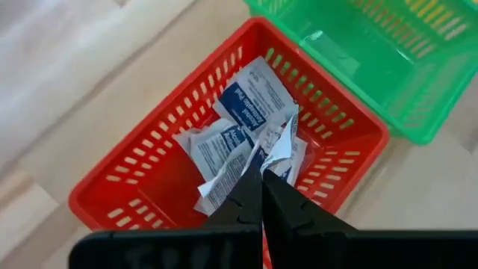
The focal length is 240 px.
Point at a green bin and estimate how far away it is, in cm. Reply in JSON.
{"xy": [396, 45], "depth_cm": 21.7}
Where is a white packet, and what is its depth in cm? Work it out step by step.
Location: (256, 99)
Endpoints: (234, 78), (267, 121)
Span in the image = √((267 − 234)² + (121 − 78)²) = 54 px
Actual span ≈ 4.0 cm
Depth = focal length × actual span ÷ span in the image = 240 × 4.0 ÷ 54 = 17.8 cm
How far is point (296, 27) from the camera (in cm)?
21.3
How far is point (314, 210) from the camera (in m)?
0.069
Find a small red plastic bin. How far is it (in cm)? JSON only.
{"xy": [137, 193], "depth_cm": 17.3}
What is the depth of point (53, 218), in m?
0.172
